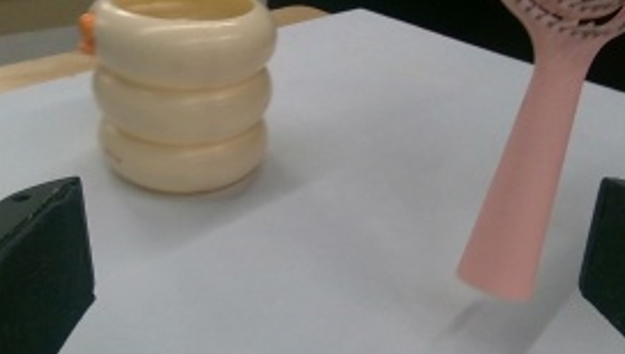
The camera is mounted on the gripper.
**For this image, determine the depth of the surface at (159, 350).**
20.2 centimetres.

**How far is the surface at (159, 350) located from the cup at (184, 83)?**
About 12.7 centimetres apart.

**Camera-to-cup at (184, 83) range?**
Approximately 24.8 centimetres.

